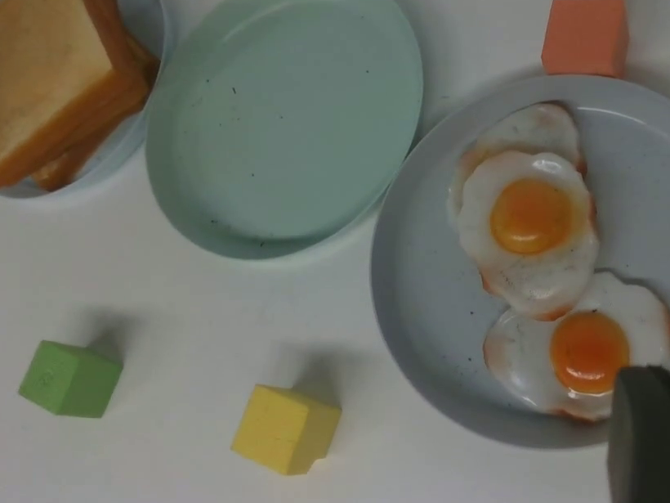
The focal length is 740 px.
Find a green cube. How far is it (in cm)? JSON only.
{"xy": [69, 383], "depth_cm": 42.5}
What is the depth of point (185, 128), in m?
0.482
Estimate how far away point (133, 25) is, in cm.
51.9
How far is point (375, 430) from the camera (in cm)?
38.9
